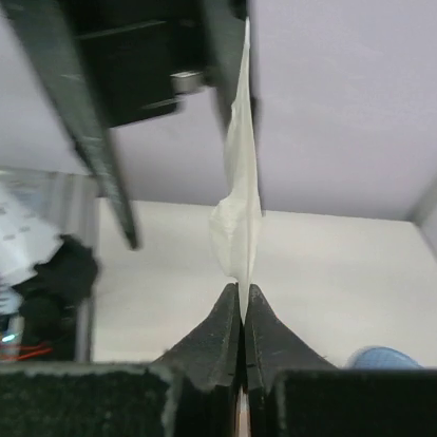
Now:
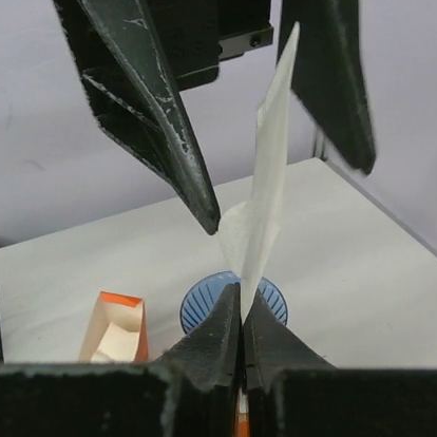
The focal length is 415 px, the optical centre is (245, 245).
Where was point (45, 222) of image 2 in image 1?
[151, 186]
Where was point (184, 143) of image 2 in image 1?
moved
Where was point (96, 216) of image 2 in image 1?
[196, 198]
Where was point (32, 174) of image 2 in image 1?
[164, 140]
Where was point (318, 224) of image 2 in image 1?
[405, 292]
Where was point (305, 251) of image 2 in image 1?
[389, 317]
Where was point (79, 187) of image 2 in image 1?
[198, 167]
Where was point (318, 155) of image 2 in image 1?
[414, 220]
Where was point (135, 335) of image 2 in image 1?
hidden
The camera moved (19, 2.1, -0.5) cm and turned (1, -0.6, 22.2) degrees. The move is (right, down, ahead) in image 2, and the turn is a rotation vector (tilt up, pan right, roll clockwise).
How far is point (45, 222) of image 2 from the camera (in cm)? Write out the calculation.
Match in image 1: (151, 186)
Lens distortion: small
Corrected for the turn = (151, 186) rotated by (-1, 0.6, -22.2) degrees = (142, 232)
Parallax in x = 142 - 45 = 97 px
Pixels from centre = 142 - 245 = -103 px
Depth = (focal length * move right - pixels from centre * move ahead) / parallax = (415 * 19 - (-103) * (-0.5)) / 97 = (7885 - 51.5) / 97 = 7833.5 / 97 = 80.8 cm
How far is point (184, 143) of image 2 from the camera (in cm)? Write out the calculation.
Match in image 1: it moved, so can't triangulate
Estimated depth: about 13.2 cm
